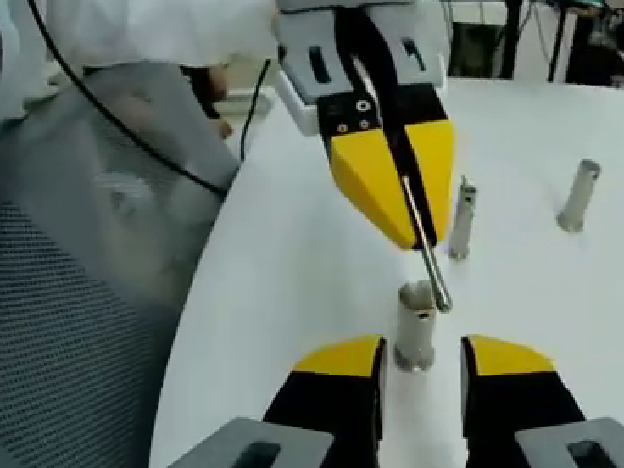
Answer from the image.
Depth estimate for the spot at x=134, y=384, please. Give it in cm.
Approx. 23.6 cm
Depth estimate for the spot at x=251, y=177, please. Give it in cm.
Approx. 38.6 cm
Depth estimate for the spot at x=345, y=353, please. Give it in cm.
Approx. 10.2 cm
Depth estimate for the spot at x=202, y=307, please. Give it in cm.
Approx. 26.2 cm
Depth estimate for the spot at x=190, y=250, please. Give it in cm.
Approx. 33.9 cm
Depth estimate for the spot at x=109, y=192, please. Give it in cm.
Approx. 27.7 cm
